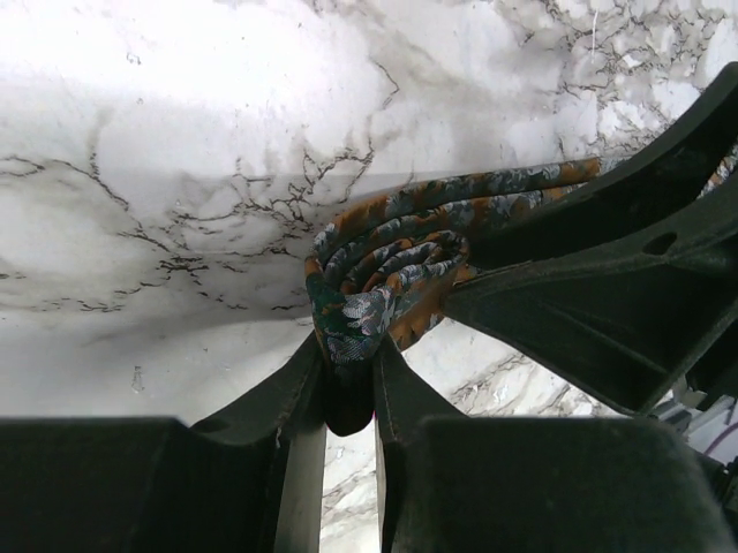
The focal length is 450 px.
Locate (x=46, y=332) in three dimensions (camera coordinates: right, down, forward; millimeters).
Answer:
(-94, 14, 128)

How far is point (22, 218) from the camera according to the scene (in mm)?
118

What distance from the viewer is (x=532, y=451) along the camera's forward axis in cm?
3.2

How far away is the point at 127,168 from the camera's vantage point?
12.9 centimetres

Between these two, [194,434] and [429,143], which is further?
[429,143]

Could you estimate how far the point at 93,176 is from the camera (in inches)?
4.90

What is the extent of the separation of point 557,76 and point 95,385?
248 mm

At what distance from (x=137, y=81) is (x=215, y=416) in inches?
3.89

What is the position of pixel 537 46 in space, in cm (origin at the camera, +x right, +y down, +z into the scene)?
(8.0, -11.4, 21.7)

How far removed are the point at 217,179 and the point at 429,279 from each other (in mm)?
78

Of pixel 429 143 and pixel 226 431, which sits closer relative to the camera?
pixel 226 431

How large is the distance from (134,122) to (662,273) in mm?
164

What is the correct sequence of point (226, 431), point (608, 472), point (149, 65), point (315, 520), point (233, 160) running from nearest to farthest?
point (608, 472) < point (226, 431) < point (315, 520) < point (149, 65) < point (233, 160)

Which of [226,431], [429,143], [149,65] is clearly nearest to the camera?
[226,431]

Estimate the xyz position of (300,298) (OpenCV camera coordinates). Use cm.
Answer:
(-2.8, 0.7, 17.7)

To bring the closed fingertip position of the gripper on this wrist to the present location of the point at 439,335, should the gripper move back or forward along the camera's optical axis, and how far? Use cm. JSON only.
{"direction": "forward", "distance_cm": 8.5}

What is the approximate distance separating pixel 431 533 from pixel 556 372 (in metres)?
0.152

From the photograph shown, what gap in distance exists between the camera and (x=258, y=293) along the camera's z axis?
16.5cm

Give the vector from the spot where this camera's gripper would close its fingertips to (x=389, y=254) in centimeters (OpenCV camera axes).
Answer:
(1.3, -2.9, 1.5)

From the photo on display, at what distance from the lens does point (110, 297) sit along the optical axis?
0.445 ft

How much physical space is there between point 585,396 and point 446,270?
0.270 m

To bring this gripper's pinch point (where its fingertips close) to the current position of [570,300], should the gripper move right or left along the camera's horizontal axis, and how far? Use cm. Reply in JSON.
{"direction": "right", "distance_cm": 7.6}

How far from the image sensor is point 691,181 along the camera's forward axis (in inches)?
6.56

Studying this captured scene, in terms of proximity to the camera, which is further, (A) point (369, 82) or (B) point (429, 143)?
(B) point (429, 143)

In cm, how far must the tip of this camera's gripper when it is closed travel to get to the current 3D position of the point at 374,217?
4.9

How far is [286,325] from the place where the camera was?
6.95 inches

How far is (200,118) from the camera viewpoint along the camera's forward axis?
13.6 centimetres
